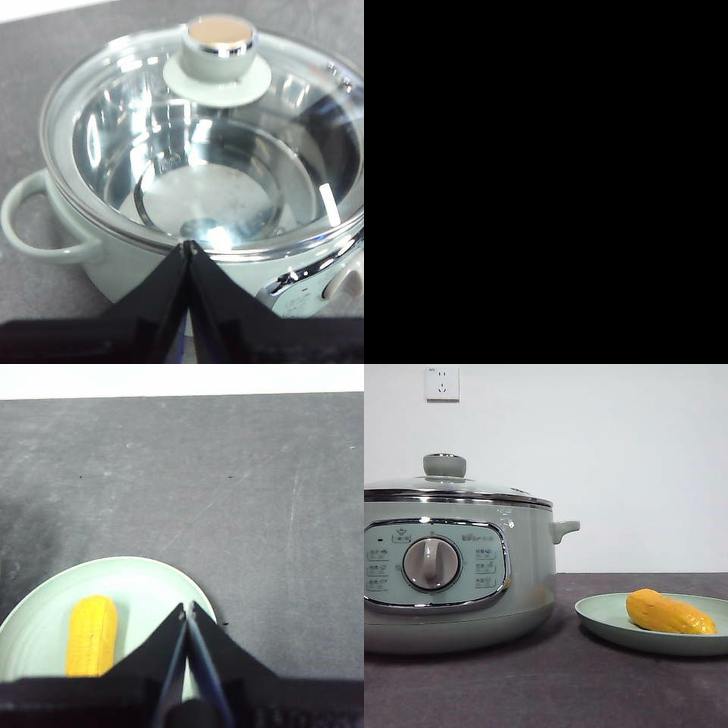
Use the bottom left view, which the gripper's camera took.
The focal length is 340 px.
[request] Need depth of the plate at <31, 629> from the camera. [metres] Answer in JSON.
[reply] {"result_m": 0.334}
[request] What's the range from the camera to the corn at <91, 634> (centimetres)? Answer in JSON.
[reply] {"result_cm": 29.1}
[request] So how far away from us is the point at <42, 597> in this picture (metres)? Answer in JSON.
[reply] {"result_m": 0.348}
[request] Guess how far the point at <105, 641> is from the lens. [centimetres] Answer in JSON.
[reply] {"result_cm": 29.3}
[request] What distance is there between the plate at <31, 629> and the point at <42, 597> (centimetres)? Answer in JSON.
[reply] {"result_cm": 3.3}
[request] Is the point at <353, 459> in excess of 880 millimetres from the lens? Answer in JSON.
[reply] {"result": false}
